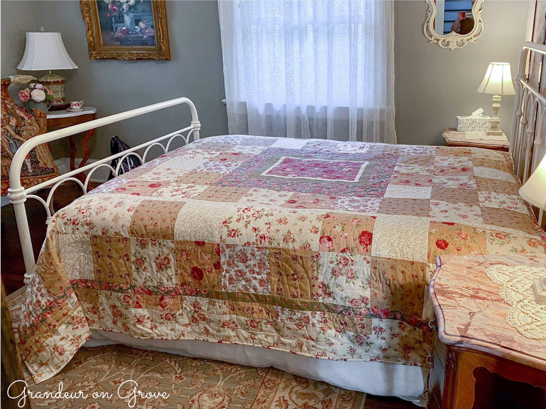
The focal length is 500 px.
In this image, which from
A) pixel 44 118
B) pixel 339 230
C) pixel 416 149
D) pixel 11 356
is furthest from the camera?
pixel 44 118

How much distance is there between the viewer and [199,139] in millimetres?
3240

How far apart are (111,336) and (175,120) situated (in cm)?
274

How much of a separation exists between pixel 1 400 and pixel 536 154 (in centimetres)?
195

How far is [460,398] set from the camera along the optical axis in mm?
1222

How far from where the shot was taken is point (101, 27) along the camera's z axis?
4.36m

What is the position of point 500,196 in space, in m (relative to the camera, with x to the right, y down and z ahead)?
(0.88, -0.03, 1.93)

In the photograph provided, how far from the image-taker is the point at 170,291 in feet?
6.18

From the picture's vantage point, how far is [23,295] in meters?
2.04

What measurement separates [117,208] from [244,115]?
2.39 m

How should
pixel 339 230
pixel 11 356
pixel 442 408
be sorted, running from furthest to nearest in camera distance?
pixel 339 230, pixel 442 408, pixel 11 356

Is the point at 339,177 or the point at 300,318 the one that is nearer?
the point at 300,318

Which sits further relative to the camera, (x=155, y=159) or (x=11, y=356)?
(x=155, y=159)

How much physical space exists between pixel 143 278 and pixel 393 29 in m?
2.66

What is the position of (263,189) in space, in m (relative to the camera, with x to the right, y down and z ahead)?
(-0.04, -0.06, 2.10)

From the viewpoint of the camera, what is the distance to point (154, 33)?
167 inches

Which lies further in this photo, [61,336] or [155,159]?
[155,159]

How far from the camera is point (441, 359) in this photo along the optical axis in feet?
4.60

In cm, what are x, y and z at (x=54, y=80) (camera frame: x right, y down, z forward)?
(-187, -106, 429)

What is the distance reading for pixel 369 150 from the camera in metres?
2.73

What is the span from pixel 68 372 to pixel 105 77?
319cm

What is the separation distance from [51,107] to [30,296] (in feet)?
9.18

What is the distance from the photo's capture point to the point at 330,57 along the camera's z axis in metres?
3.78
